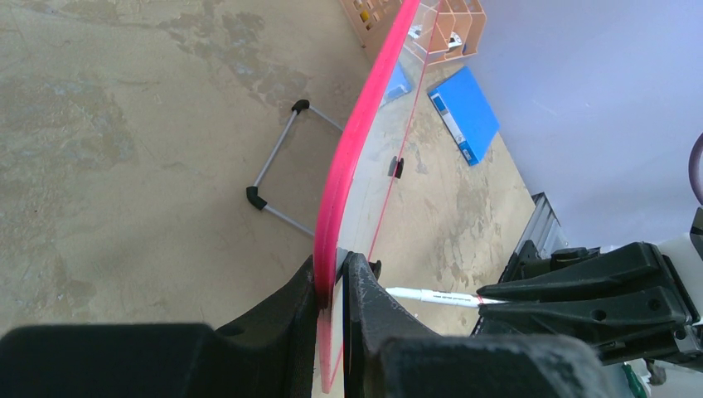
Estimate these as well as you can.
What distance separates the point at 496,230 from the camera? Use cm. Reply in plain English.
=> Relative to the camera, the point at 496,230 sits at a depth of 67.5 centimetres.
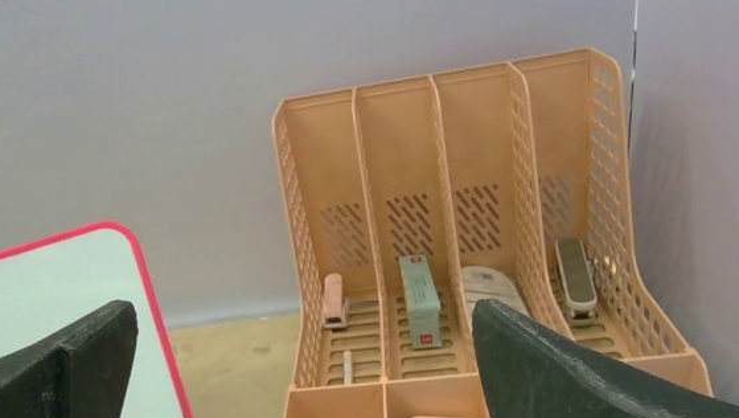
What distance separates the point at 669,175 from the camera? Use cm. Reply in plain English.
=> Relative to the camera, the point at 669,175 sits at a depth of 59.9 centimetres.
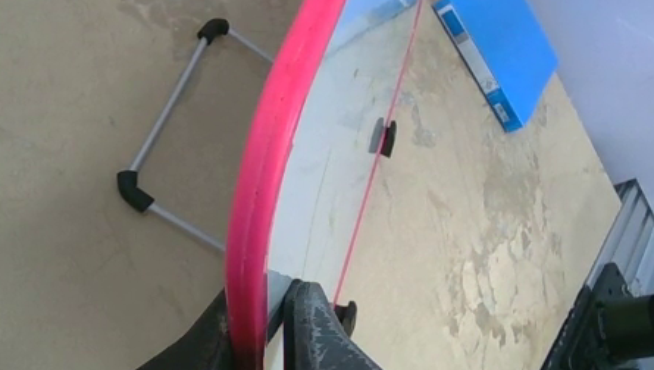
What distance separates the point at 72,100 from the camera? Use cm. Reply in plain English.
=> Relative to the camera, the point at 72,100 sits at a depth of 34.5 centimetres.
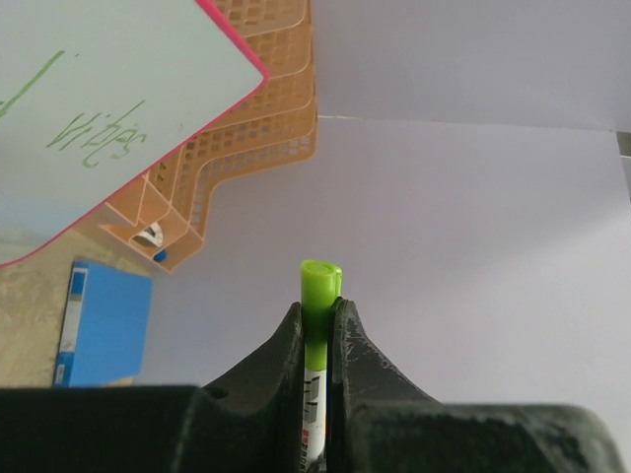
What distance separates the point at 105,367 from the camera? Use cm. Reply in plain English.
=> Relative to the camera, the point at 105,367 sits at a depth of 61.1 centimetres.
